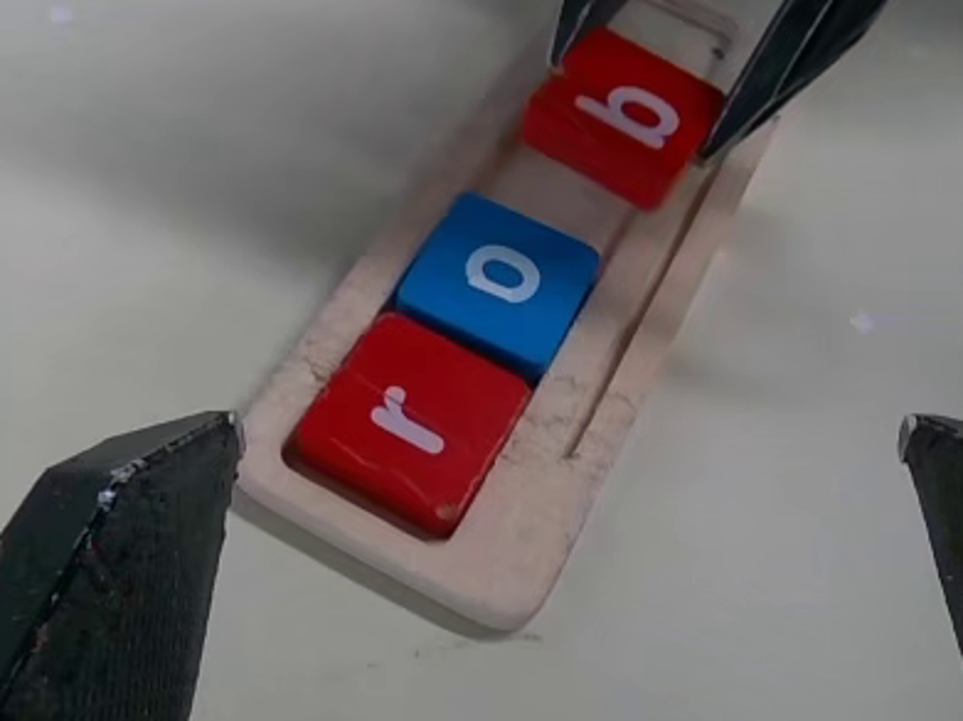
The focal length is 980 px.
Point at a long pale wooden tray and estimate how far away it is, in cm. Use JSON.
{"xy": [493, 572], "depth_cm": 16.1}
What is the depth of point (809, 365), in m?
0.20
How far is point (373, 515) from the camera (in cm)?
16.2
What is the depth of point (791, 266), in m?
0.21
